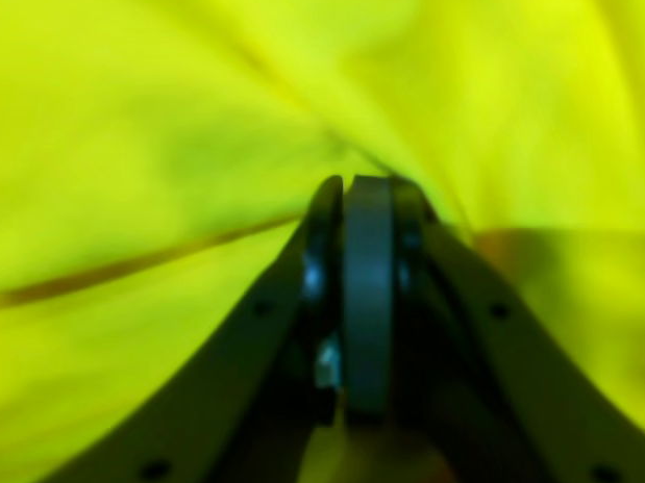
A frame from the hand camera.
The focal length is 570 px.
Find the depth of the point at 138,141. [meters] 0.125 m
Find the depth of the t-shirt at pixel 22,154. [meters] 0.130 m
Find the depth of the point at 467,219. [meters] 0.115 m
